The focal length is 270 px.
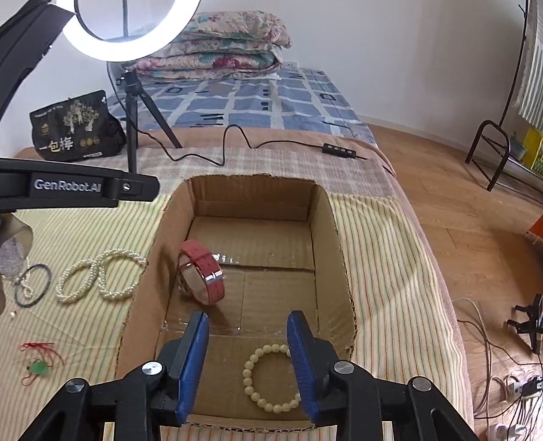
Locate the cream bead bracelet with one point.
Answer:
[273, 379]

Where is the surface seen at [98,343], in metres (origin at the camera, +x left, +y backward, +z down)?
(0.175, -0.205, 0.122)

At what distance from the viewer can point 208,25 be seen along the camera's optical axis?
32.72 inches

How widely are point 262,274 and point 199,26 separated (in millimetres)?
1047

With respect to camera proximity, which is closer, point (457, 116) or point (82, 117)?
point (82, 117)

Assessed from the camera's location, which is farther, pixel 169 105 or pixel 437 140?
pixel 437 140

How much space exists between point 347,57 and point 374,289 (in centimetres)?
154.1

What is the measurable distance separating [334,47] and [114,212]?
1.53 meters

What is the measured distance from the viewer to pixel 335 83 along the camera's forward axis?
1462 millimetres

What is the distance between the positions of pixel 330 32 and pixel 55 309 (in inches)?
66.61

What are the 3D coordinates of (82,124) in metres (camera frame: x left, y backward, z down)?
(0.389, -0.428, -0.217)

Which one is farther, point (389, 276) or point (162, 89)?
point (162, 89)

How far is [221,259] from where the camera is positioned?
292 mm

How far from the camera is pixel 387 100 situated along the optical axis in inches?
58.99

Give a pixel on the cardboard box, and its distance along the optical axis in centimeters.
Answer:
(333, 239), 25.8 centimeters

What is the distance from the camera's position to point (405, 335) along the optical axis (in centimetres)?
24.4

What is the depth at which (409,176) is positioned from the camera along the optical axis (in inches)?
46.07

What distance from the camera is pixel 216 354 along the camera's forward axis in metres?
0.21

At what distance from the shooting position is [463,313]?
0.62m
